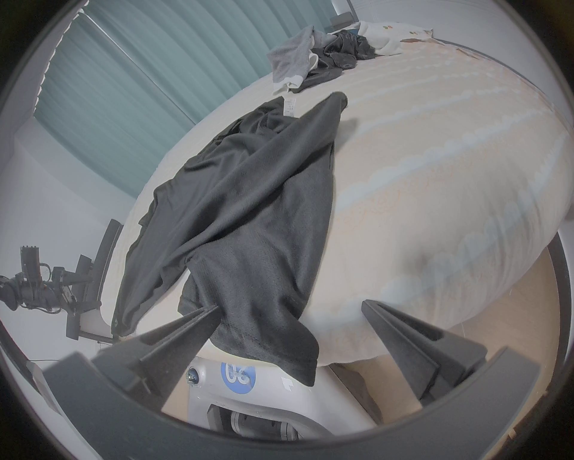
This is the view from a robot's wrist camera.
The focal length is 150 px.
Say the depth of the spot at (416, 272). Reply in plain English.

The spot at (416, 272) is at a depth of 2.9 inches.

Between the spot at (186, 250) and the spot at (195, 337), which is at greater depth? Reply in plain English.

Comparing how far the spot at (186, 250) and the spot at (195, 337) are from the camera, the farther is the spot at (186, 250).

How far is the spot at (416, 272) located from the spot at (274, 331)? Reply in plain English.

The Euclidean distance from the spot at (416, 272) to the spot at (274, 331) measures 3.7 inches.

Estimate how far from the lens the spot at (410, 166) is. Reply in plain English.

The spot at (410, 166) lies at roughly 3.9 inches from the camera.

